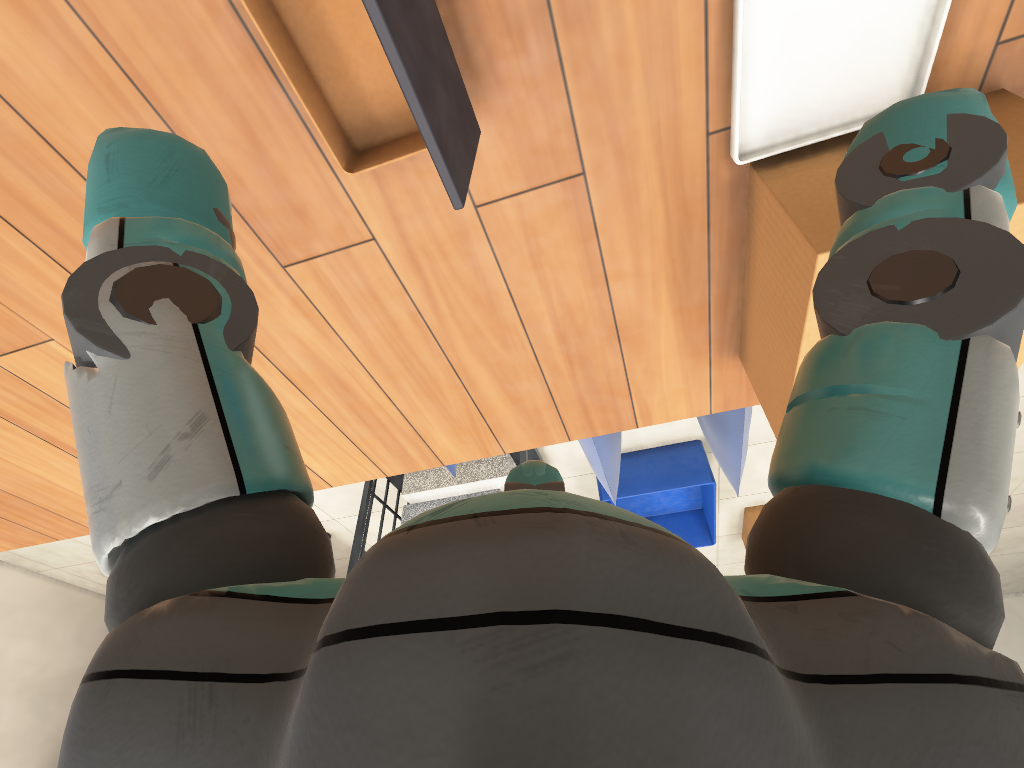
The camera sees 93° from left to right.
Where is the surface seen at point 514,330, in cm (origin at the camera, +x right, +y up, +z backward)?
(0.3, 7.2, -65.7)

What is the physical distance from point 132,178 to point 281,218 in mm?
504

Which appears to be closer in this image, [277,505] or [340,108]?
[277,505]

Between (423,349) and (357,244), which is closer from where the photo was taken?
(357,244)

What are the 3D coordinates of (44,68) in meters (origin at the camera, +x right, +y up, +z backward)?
(-0.399, 0.269, -0.415)

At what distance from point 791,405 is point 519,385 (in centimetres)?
67.4

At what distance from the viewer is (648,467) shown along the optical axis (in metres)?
2.54

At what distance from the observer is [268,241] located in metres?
0.55

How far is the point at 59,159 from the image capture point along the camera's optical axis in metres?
0.47

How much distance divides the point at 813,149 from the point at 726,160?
0.259 ft

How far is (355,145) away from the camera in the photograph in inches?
18.33

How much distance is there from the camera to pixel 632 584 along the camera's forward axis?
1.21 inches

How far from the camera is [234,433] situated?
0.06 meters

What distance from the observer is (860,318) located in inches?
2.59

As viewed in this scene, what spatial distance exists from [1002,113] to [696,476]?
7.172ft

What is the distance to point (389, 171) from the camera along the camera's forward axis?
49.0 centimetres

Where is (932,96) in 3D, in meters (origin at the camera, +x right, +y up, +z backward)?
(0.070, 0.048, -0.081)

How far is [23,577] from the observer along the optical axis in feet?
11.94

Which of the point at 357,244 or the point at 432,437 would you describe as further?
the point at 432,437

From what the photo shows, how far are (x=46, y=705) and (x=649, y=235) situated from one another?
17.607ft

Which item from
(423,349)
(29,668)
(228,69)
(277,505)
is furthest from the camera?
(29,668)

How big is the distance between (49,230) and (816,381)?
2.410ft

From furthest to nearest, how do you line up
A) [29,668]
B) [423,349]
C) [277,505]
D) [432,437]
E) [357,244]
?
[29,668] > [432,437] > [423,349] > [357,244] > [277,505]
